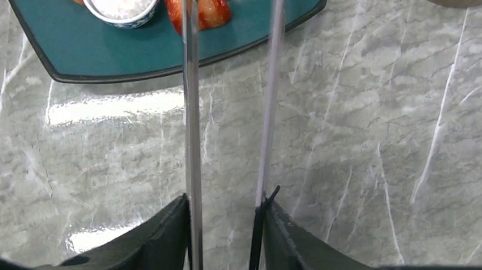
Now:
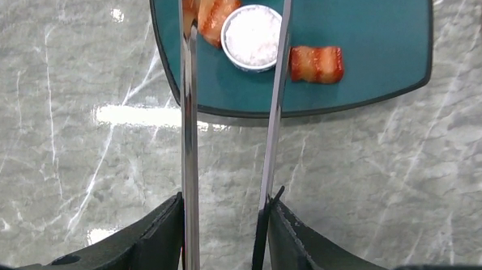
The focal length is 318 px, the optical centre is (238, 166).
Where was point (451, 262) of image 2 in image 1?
[386, 194]
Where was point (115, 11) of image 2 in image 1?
out of view
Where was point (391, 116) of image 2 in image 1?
[300, 51]
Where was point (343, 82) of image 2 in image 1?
[236, 20]
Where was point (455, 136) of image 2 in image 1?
[371, 61]
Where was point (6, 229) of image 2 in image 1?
out of view
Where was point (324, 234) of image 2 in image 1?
[251, 190]
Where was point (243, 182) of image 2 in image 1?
[154, 152]
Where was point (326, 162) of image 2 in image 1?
[238, 114]
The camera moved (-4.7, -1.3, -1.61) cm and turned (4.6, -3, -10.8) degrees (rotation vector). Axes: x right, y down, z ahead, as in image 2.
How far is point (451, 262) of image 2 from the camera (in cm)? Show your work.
Same point in image 1: (386, 194)
Lens distortion: small
Without the rotation = (386, 194) rotated by (-4.6, 3, 10.8) degrees = (398, 251)
Parallax in x = 398 - 451 = -53 px
Pixels from centre = 398 - 238 = 160 px
Depth = (focal length * move right - pixels from centre * move ahead) / parallax = (318 * (-4.7) - 160 * (-1.61)) / (-53) = (-1494.6 - (-257.6)) / (-53) = -1237 / (-53) = 23.3 cm
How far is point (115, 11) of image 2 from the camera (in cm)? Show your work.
Same point in image 1: out of view, so can't triangulate
Depth ~ 22.9 cm
